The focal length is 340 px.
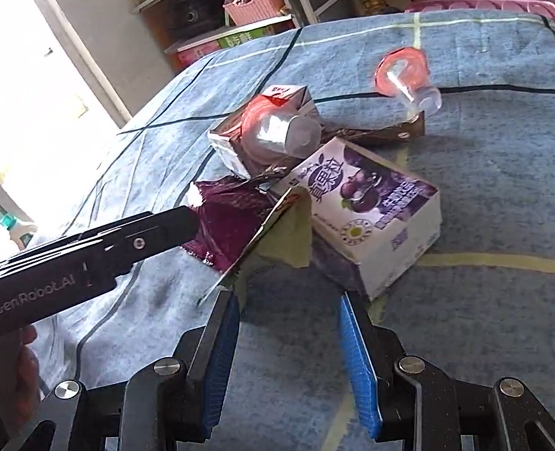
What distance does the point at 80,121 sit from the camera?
2.803 metres

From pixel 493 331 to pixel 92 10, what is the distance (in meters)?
1.533

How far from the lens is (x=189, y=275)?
210 mm

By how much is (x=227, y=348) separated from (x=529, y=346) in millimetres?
117

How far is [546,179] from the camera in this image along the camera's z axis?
5.58 inches

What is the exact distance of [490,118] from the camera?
7.41 inches

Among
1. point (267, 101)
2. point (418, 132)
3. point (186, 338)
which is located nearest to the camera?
point (186, 338)

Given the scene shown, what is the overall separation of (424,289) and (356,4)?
1.370m

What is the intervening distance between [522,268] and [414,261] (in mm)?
54

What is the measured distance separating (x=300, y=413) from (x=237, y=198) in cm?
12.0

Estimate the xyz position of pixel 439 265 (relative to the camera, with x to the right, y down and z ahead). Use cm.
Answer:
(7.6, 1.9, 14.6)

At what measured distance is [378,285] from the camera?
0.145 m

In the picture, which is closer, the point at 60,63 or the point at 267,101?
the point at 267,101

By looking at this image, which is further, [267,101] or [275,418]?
[267,101]

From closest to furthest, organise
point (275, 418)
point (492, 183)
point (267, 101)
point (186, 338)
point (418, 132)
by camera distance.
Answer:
point (186, 338)
point (275, 418)
point (492, 183)
point (418, 132)
point (267, 101)

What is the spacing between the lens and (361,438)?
109 mm

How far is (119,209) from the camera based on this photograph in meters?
0.306

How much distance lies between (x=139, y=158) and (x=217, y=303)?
11.83 inches

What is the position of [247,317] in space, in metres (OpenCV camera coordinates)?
(-0.016, 0.048, 0.173)

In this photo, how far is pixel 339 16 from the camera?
109.1cm

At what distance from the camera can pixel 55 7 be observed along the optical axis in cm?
91.7

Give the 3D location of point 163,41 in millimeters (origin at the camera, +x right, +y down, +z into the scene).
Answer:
(-515, -819, 1307)

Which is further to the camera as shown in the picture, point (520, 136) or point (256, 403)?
point (520, 136)
